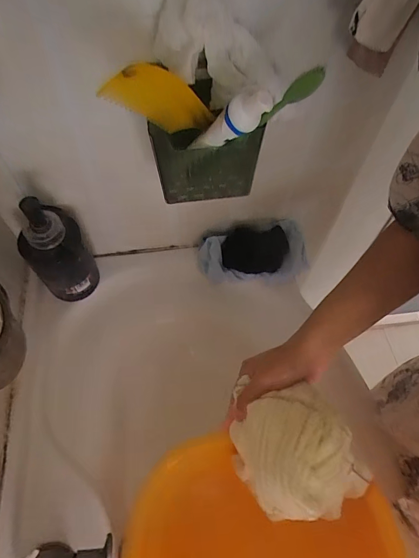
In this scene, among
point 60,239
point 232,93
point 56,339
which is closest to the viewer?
point 232,93

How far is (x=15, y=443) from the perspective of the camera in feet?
1.591

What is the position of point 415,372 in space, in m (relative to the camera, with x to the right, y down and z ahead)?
(0.251, 0.114, 0.452)

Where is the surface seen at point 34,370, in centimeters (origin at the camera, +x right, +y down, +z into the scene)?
(-24.7, 12.9, 52.3)

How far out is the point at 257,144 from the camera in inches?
13.63

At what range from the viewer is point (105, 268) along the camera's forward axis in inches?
23.77

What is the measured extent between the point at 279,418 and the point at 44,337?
1.187 ft

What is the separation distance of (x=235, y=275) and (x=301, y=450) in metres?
0.296

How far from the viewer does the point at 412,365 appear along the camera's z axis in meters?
0.474

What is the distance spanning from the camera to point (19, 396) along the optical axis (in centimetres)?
50.8

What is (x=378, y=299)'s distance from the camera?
1.321 ft

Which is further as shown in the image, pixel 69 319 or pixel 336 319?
pixel 69 319

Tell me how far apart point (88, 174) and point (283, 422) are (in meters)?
0.361

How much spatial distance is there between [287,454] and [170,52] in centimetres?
40.5

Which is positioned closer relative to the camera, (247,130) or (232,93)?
(247,130)

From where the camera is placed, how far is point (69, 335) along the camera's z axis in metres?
0.557

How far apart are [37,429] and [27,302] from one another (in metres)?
0.178

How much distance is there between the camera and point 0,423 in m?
0.440

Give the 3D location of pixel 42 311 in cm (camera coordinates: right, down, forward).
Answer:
(-24.3, 4.7, 53.7)

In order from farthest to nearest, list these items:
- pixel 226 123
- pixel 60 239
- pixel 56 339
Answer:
pixel 56 339
pixel 60 239
pixel 226 123

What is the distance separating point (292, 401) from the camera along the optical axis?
0.356 metres

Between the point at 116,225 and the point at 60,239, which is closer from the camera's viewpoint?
the point at 60,239

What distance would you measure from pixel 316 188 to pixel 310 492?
0.403m
